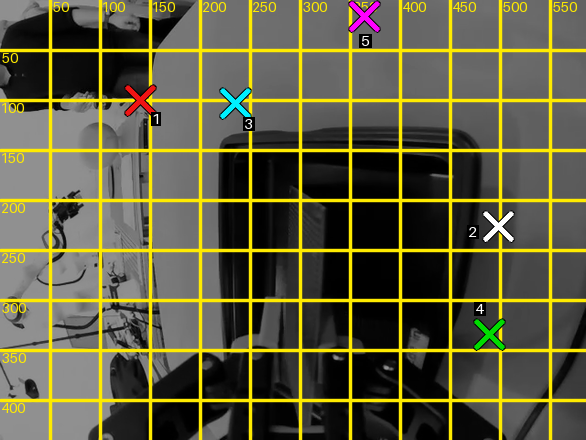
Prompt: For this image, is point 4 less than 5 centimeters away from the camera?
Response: no

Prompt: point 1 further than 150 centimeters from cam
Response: yes

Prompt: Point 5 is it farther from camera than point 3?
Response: no

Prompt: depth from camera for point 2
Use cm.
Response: approximately 10.7 centimeters

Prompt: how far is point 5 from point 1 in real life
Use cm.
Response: approximately 311.1 centimeters

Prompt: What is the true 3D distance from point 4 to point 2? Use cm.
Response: approximately 4.4 centimeters

